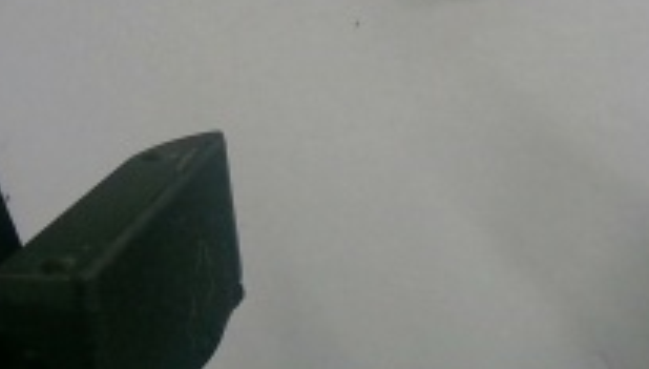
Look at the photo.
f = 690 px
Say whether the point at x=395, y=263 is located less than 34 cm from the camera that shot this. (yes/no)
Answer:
Yes
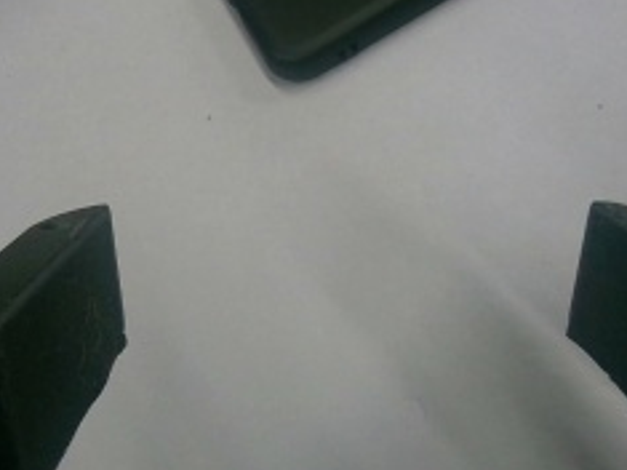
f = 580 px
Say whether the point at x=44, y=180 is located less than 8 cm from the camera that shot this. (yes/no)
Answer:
No
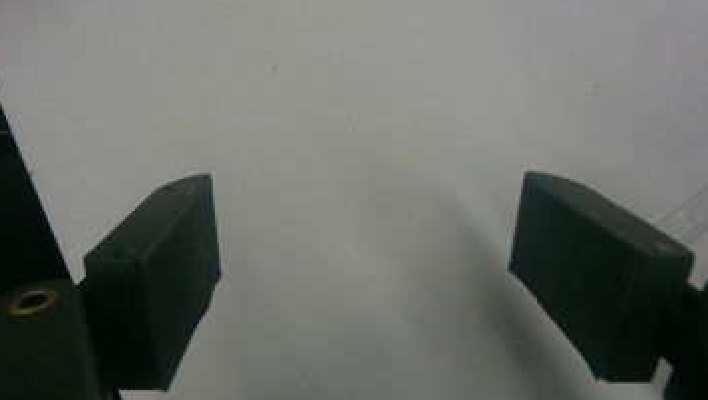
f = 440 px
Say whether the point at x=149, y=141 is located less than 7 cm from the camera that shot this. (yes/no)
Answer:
No
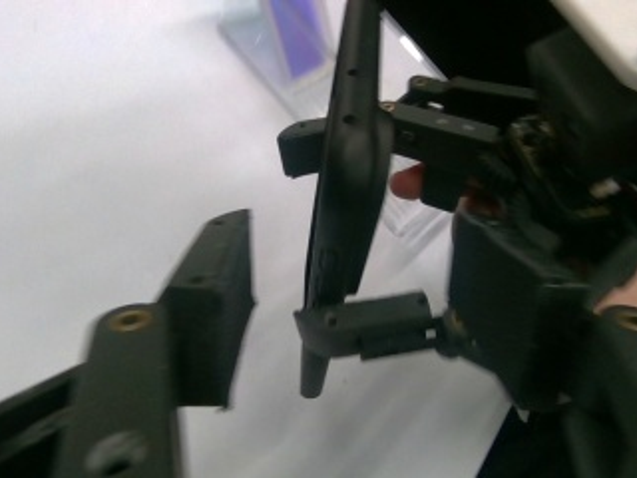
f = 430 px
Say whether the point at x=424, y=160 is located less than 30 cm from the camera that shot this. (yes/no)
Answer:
Yes
